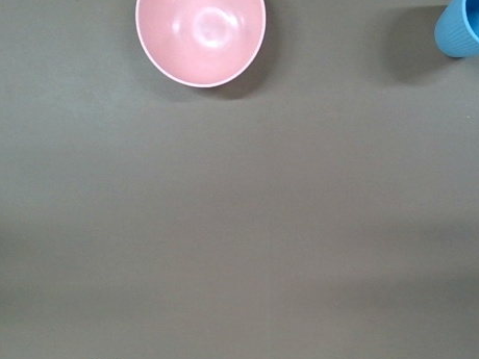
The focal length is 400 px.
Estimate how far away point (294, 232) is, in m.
0.513
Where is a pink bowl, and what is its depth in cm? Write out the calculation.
Location: (199, 21)
Endpoints: (137, 30), (263, 30)
Size in pixels = 263 - 137 = 126 px
True size: about 13.3 cm
Distance = focal length * true size / size in pixels = 400 * 13.3 / 126 = 42.2 cm
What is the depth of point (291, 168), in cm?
49.6
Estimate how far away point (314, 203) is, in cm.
50.4
